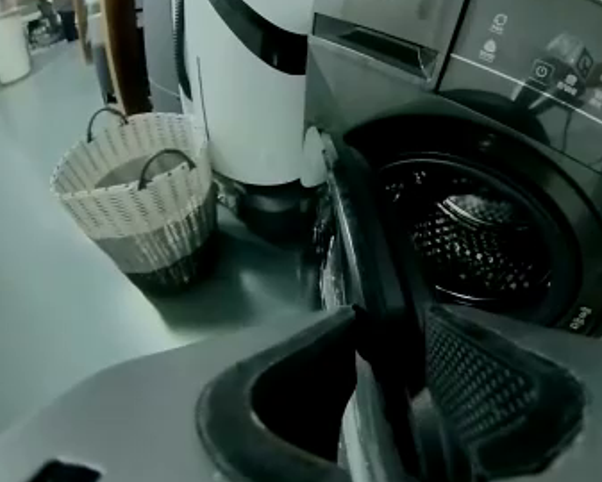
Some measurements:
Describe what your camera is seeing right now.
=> My gripper is in front of a dark grey front-loading washing machine with its door open, and a woven basket stands on the floor beside a white appliance.
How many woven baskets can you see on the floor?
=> Just one
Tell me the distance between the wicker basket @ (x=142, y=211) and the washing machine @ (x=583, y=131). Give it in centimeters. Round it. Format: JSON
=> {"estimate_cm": 76}
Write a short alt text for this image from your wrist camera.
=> A robot gripper at the open door of a front-loading washing machine, with a woven basket nearby.
